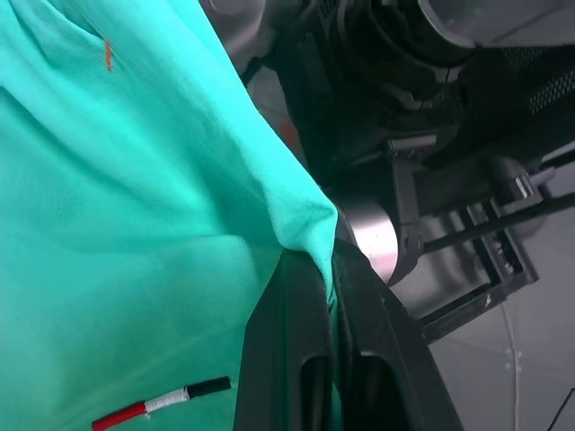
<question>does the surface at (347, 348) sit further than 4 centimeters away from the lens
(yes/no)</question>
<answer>yes</answer>
